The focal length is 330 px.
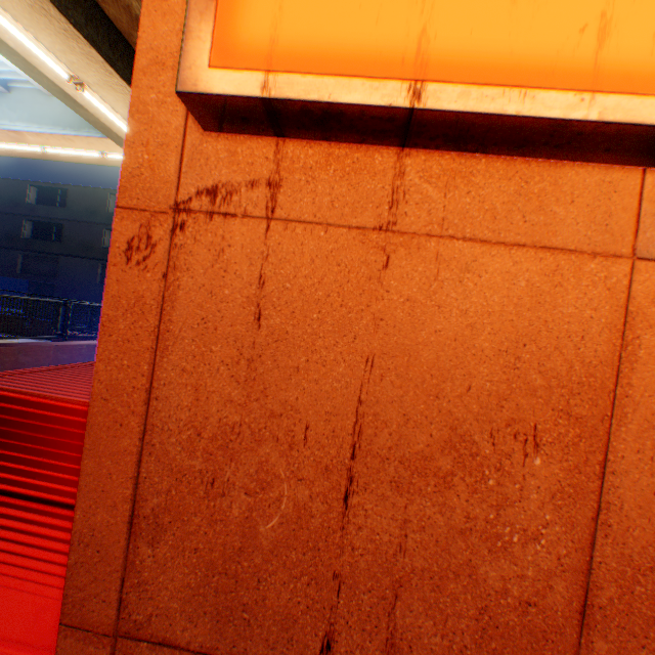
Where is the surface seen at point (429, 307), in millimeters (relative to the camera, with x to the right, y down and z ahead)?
(329, -64, 1058)

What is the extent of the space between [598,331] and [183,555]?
1.54 meters

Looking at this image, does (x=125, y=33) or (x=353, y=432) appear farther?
(x=125, y=33)

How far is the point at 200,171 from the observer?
3.72ft

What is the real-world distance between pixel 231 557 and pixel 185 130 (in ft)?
4.83

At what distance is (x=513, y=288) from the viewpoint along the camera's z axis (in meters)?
1.03

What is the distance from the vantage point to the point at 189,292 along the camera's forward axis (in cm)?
113

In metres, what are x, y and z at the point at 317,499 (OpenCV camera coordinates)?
(-0.03, 0.57, 1.08)

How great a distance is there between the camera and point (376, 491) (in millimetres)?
1066

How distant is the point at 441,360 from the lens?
1.05 metres

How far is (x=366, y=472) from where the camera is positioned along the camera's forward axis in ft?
3.51

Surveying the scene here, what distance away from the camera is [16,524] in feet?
4.48

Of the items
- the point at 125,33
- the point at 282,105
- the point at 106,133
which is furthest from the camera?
the point at 106,133

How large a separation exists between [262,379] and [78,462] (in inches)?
36.2

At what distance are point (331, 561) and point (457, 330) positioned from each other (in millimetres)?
862

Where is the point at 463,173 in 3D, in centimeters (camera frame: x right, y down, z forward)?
(44, -50, 105)

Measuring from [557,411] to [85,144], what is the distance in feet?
50.5

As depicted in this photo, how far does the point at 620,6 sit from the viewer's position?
83cm

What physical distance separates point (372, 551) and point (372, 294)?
84 cm

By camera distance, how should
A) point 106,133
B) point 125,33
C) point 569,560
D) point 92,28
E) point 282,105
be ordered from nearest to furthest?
1. point 282,105
2. point 569,560
3. point 92,28
4. point 125,33
5. point 106,133

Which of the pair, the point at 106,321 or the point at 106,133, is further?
the point at 106,133

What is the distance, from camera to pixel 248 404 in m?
1.11

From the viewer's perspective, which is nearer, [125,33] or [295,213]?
[295,213]
